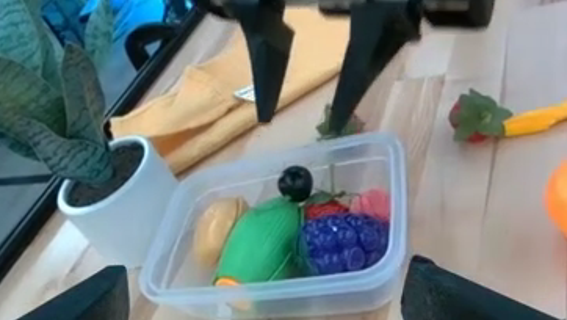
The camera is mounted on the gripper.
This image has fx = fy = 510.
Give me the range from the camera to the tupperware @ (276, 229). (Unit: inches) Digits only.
13.2
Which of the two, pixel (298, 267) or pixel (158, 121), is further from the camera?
pixel (158, 121)
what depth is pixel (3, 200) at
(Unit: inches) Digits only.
105.2
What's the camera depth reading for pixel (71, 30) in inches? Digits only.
146.9
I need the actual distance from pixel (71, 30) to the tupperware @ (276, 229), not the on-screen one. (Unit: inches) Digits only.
153.3
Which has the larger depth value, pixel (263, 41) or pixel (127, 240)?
pixel (127, 240)
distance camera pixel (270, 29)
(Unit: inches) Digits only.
13.2
